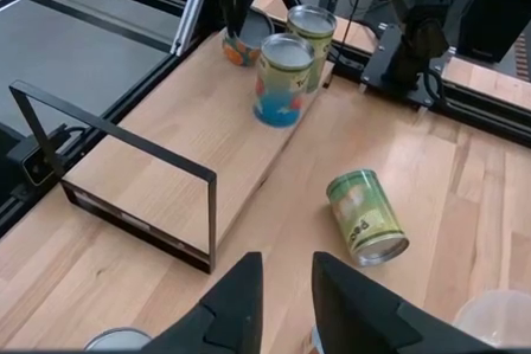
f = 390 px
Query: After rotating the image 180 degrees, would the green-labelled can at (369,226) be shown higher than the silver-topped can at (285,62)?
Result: yes
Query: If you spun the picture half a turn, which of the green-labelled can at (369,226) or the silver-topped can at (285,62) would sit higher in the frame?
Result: the green-labelled can
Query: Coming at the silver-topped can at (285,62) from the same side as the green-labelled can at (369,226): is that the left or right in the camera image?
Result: right
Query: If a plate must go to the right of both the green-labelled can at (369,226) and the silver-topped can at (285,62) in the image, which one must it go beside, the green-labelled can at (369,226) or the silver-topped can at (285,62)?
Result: the green-labelled can
